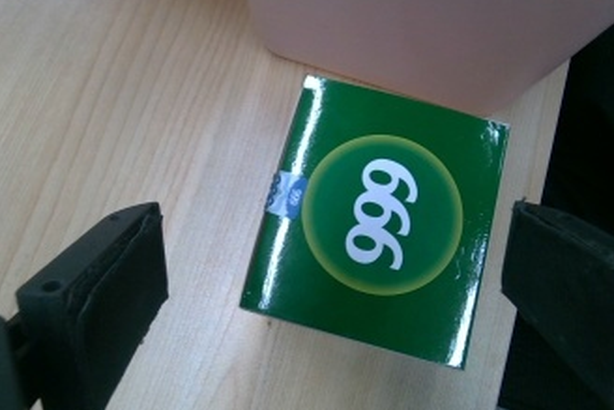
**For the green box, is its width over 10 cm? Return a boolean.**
False

